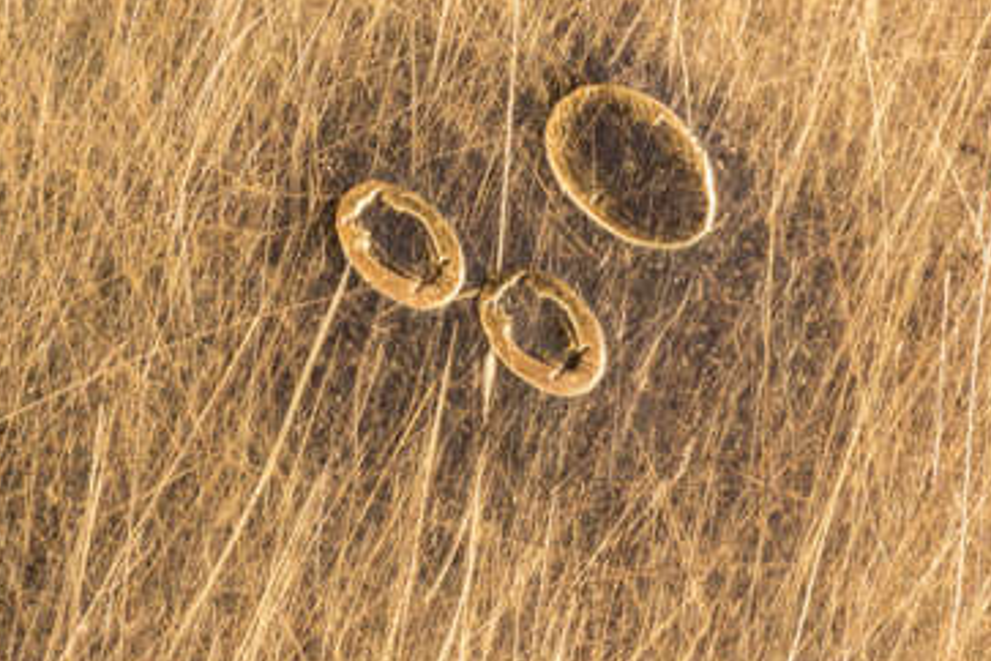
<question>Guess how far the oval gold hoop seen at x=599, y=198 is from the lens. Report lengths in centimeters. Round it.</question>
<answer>26 centimeters.</answer>
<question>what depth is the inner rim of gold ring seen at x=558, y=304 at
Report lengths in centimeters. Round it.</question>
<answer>26 centimeters.</answer>
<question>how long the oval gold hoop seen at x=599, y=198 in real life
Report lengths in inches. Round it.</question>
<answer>1 inch.</answer>
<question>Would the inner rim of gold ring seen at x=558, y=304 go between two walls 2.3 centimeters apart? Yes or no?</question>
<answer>Yes.</answer>
